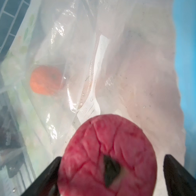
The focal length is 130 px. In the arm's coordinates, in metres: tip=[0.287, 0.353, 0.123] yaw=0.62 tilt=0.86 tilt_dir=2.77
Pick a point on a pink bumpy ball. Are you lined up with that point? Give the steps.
Pink bumpy ball: at (107, 157)
Going straight down, the gripper lands at: (110, 162)
Offset right in the image ≈ 0.010 m, after correcting for the viewing angle (in raw pixels, the point is left of the landing spot)
Offset up in the image ≈ 0.009 m
Image right, in the arm's axes = (cos(yaw), sin(yaw)) = (cos(0.62), sin(0.62)) = (0.814, 0.581)
Image up, in the arm's axes = (-sin(yaw), cos(yaw)) = (-0.581, 0.814)
Move = offset right · image right + offset up · image up = 0.010 · (0.814, 0.581) + 0.009 · (-0.581, 0.814) = (0.003, 0.013) m
New position = tip + move = (0.287, 0.353) + (0.003, 0.013) = (0.290, 0.366) m
Distance to move = √(0.003² + 0.013²) = 0.013 m
Lined up (within 0.02 m)? 0.013 < 0.02, so yes
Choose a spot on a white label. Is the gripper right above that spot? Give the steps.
White label: at (93, 82)
Going straight down, the gripper lands at: (110, 162)
Offset right in the image ≈ -0.103 m
Offset up in the image ≈ 0.092 m
Image right, in the arm's axes = (cos(yaw), sin(yaw)) = (cos(0.62), sin(0.62)) = (0.814, 0.581)
Image up, in the arm's axes = (-sin(yaw), cos(yaw)) = (-0.581, 0.814)
Move = offset right · image right + offset up · image up = -0.103 · (0.814, 0.581) + 0.092 · (-0.581, 0.814) = (-0.137, 0.015) m
New position = tip + move = (0.287, 0.353) + (-0.137, 0.015) = (0.150, 0.368) m
Distance to move = √((-0.137)² + 0.015²) = 0.138 m
Lined up (within 0.02 m)? 0.138 ≥ 0.02, so no
